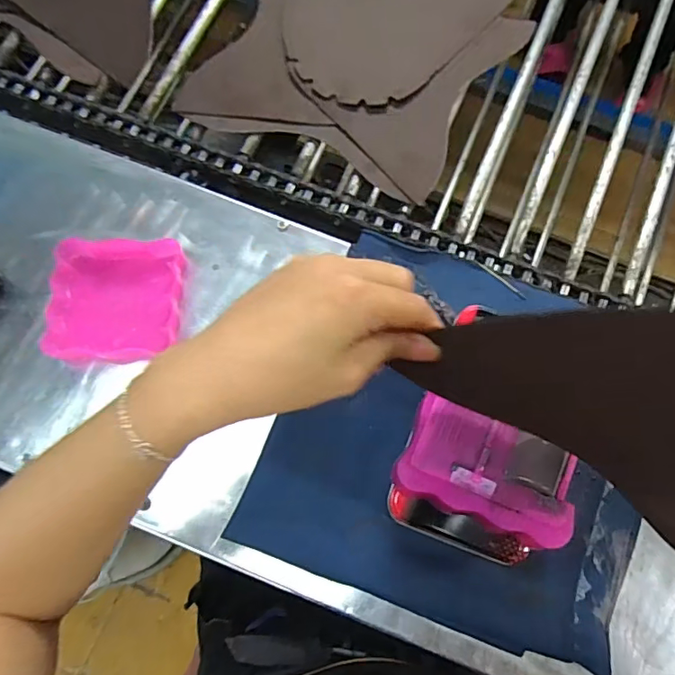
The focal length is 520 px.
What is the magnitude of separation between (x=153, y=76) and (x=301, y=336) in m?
0.482

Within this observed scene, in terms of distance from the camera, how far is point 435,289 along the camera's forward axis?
466 millimetres

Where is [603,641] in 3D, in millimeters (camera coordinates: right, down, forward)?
(201, 229, 349)

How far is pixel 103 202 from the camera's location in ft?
1.726

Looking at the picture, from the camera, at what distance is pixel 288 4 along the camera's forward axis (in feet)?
1.971

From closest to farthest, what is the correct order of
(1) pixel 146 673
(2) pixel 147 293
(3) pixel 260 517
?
(3) pixel 260 517 → (2) pixel 147 293 → (1) pixel 146 673

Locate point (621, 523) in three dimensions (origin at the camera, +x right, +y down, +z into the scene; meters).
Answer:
(0.233, 0.152, 0.387)

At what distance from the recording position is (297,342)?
0.230 metres

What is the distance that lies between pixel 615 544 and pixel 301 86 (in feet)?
1.730

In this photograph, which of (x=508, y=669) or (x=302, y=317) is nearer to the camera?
(x=302, y=317)

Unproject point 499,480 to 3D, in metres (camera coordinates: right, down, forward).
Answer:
(0.096, 0.084, 0.288)

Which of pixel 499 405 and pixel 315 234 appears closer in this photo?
pixel 499 405

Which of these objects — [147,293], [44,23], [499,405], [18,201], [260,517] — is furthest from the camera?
[44,23]

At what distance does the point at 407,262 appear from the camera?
1.575 ft

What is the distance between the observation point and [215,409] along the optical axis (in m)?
0.233

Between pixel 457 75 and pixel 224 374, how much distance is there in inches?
18.65

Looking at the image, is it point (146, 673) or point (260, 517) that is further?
point (146, 673)

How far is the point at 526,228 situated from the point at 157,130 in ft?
1.256

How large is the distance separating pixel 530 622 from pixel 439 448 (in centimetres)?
18.7

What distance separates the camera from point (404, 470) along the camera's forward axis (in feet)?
0.986

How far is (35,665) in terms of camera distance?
264 mm

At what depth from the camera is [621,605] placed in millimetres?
371

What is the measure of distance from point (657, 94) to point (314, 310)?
0.864 metres
